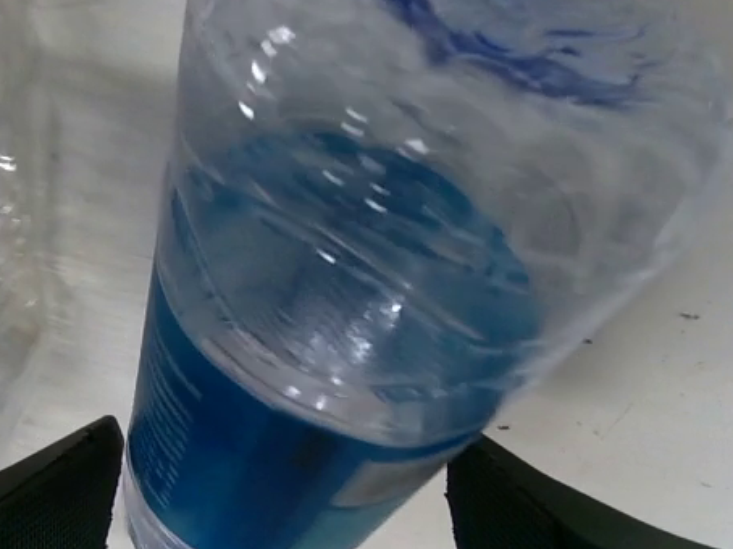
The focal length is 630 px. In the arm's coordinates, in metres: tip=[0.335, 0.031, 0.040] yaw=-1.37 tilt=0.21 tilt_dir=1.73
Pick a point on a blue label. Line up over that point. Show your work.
Blue label: at (273, 494)
Going straight down, the gripper lands at: (281, 430)
Offset right in the image ≈ 0.007 m
Offset up in the image ≈ 0.023 m (measured parallel to the ground, though from here the point appears below the landing spot)
Image right, in the arm's axes = (cos(yaw), sin(yaw)) = (cos(-1.37), sin(-1.37)) = (0.199, -0.980)
Image up, in the arm's axes = (-sin(yaw), cos(yaw)) = (0.980, 0.199)
Move = offset right * image right + offset up * image up = 0.007 * (0.199, -0.980) + 0.023 * (0.980, 0.199) = (0.024, -0.002) m
New position = tip + move = (0.335, 0.031) + (0.024, -0.002) = (0.359, 0.029) m
Length of the move = sqrt(0.024^2 + (-0.002)^2) = 0.024 m
Already lined up (within 0.02 m)? 0.024 >= 0.02, so no
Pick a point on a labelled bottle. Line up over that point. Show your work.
Labelled bottle: at (435, 165)
Going straight down, the gripper lands at: (281, 430)
Offset right in the image ≈ 0.024 m
Offset up in the image ≈ 0.063 m
Image right, in the arm's axes = (cos(yaw), sin(yaw)) = (cos(-1.37), sin(-1.37)) = (0.199, -0.980)
Image up, in the arm's axes = (-sin(yaw), cos(yaw)) = (0.980, 0.199)
Move = offset right * image right + offset up * image up = 0.024 * (0.199, -0.980) + 0.063 * (0.980, 0.199) = (0.067, -0.011) m
New position = tip + move = (0.335, 0.031) + (0.067, -0.011) = (0.402, 0.020) m
Length of the move = sqrt(0.067^2 + (-0.011)^2) = 0.068 m
Already lined up (within 0.02 m)? 0.068 >= 0.02, so no
